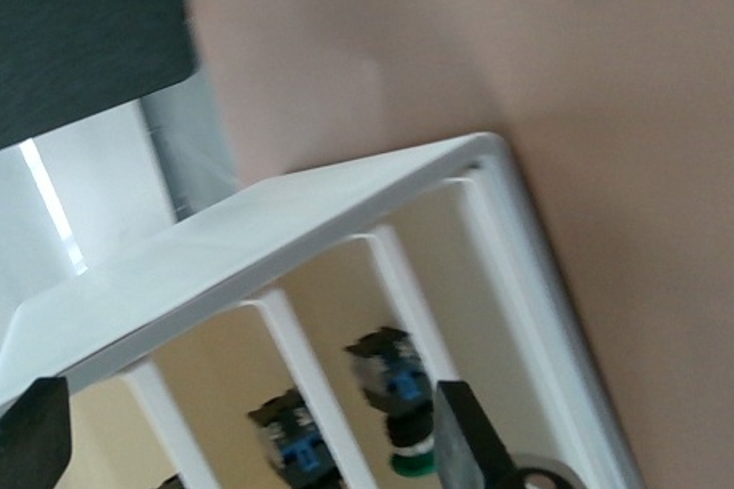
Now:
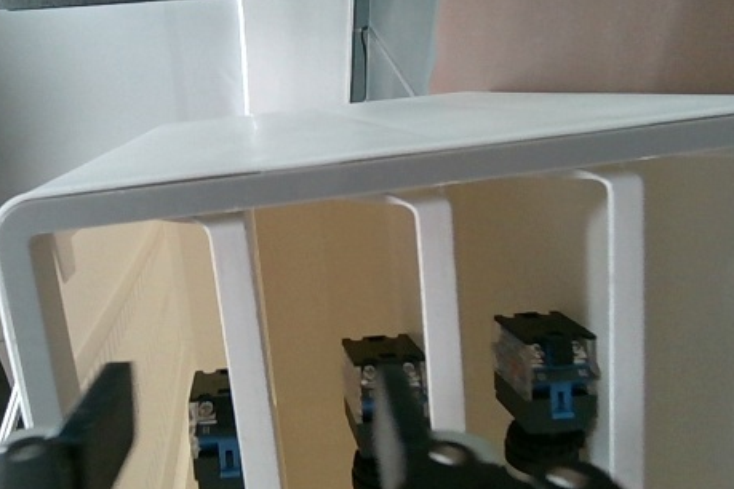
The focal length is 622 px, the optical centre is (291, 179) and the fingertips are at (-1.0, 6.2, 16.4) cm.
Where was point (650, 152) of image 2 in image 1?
[386, 208]
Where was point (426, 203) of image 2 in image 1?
[265, 295]
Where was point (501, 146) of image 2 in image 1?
[297, 242]
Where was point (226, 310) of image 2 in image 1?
[162, 427]
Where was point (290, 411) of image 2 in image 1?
[230, 485]
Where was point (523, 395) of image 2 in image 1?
[383, 394]
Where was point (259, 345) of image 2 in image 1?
[193, 443]
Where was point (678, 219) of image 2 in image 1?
[425, 236]
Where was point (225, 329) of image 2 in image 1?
[167, 442]
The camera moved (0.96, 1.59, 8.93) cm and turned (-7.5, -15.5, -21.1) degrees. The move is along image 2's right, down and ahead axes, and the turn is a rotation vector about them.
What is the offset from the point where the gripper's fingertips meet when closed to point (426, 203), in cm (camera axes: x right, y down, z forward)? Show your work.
In image 1: (265, 295)
Lens distortion: small
Corrected for the turn = (265, 295) rotated by (7.5, 15.5, 21.1) degrees = (405, 229)
Disparity in y = 229 - 203 = 26 px
Pixels from centre = 229 - 179 = 50 px
Depth = (focal length * move down - pixels from centre * move ahead) / disparity = (622 * 1.59 - 50 * 8.93) / 26 = (988.98 - 446.5) / 26 = 542.48 / 26 = 20.9 cm
Right of the camera = (x - centre x) * depth / focal length = (426 - 291) * 20.9 / 622 = 4.5 cm
Down from the camera = (y - centre y) * depth / focal length = (203 - 179) * 20.9 / 622 = 0.8 cm
From the fingertips = (right, down, depth) - fingertips = (4.5, 0.8, 20.9) - (-1.0, 6.2, 16.4) = (5.5, -5.4, 4.5) cm
If I closed now, would that point be between the fingertips? no
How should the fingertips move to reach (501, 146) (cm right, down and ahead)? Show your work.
In image 1: (297, 242)
Lens distortion: small
Corrected for the turn = (297, 242) rotated by (7.5, 15.5, 21.1) degrees = (457, 192)
Disparity in y = 192 - 146 = 46 px
Pixels from centre = 192 - 179 = 13 px
Depth = (focal length * move down - pixels from centre * move ahead) / disparity = (622 * 1.59 - 13 * 8.93) / 46 = (988.98 - 116.09) / 46 = 872.89 / 46 = 19.0 cm
Right of the camera = (x - centre x) * depth / focal length = (501 - 291) * 19.0 / 622 = 6.4 cm
Down from the camera = (y - centre y) * depth / focal length = (146 - 179) * 19.0 / 622 = -1.0 cm
From the fingertips = (right, down, depth) - fingertips = (6.4, -1.0, 19.0) - (-1.0, 6.2, 16.4) = (7.4, -7.2, 2.6) cm
If I closed now, would that point be between the fingertips? no
